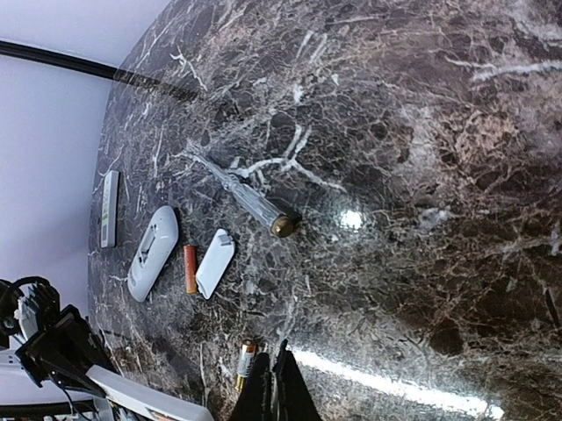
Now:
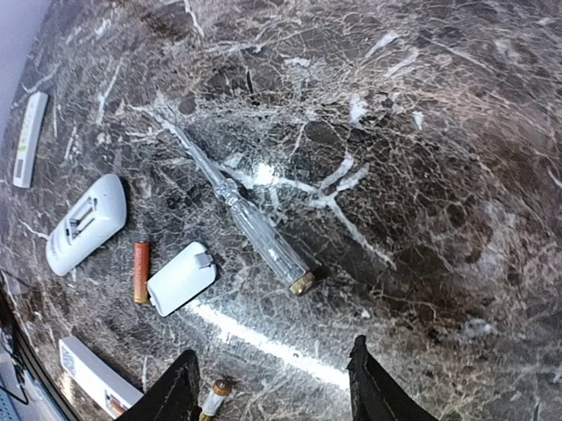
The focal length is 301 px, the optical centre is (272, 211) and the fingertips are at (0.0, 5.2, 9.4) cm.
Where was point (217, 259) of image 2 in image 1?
[235, 237]
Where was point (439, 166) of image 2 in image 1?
[356, 102]
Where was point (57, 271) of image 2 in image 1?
[137, 297]
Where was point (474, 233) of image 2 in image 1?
[397, 137]
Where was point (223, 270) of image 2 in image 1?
[239, 243]
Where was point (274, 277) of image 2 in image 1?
[269, 234]
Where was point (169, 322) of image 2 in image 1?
[213, 303]
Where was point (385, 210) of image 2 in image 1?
[328, 151]
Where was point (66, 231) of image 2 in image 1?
[139, 259]
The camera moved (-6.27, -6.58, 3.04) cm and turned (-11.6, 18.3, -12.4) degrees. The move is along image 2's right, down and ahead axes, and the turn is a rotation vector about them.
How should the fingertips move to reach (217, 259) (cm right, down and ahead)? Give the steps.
In image 1: (235, 237)
Lens distortion: small
With the camera's turn undone = (235, 237) rotated by (11.6, -18.3, 12.4) degrees = (131, 155)
Disparity in y = 155 - 259 = -104 px
Pixels from centre = 155 - 211 = -56 px
Depth = (focal length * move down - pixels from centre * move ahead) / disparity = (301 * (-6.58) - (-56) * 3.04) / (-104) = (-1980.58 - (-170.24)) / (-104) = -1810.34 / (-104) = 17.4 cm
Right of the camera = (x - centre x) * depth / focal length = (217 - 272) * 17.4 / 301 = -3.2 cm
Down from the camera = (y - centre y) * depth / focal length = (259 - 211) * 17.4 / 301 = 2.8 cm
Offset = (right, down, depth) - fingertips = (-3.2, 2.8, 17.4) - (0.0, 5.2, 9.4) = (-3.2, -2.4, 8.0) cm
Between the fingers? no
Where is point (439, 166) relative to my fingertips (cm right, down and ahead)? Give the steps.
In image 1: (356, 102)
Lens distortion: noticeable, but triangulation still works here
With the camera's turn undone = (356, 102) rotated by (11.6, -18.3, 12.4) degrees = (290, 46)
Disparity in x = 290 - 439 = -149 px
Pixels from centre = 290 - 272 = 18 px
Depth = (focal length * move right - pixels from centre * move ahead) / disparity = (301 * (-6.27) - 18 * 3.04) / (-149) = (-1887.27 - 54.72) / (-149) = -1941.99 / (-149) = 13.0 cm
Right of the camera ~ 8.1 cm
Down from the camera ~ -2.2 cm
Offset = (right, down, depth) - fingertips = (8.1, -2.2, 13.0) - (0.0, 5.2, 9.4) = (8.1, -7.4, 3.6) cm
Between the fingers? no
